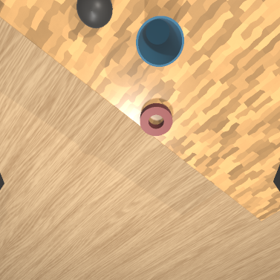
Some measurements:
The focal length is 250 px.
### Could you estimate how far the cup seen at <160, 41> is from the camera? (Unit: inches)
17.2 inches

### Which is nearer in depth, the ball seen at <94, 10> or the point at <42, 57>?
The ball seen at <94, 10>

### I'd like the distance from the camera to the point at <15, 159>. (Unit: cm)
134.2 centimeters

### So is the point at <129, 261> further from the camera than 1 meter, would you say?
Yes

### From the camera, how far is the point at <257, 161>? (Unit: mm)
569 millimeters

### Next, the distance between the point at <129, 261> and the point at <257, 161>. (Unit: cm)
152.2 centimeters

